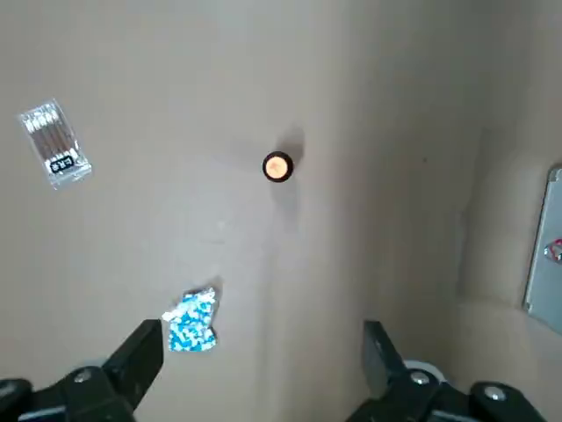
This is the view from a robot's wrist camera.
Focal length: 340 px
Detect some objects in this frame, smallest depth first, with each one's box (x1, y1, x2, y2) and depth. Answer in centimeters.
1. clear plastic snack package: [18, 99, 91, 189]; 56.7 cm
2. blue white plastic packet: [162, 287, 218, 352]; 59.1 cm

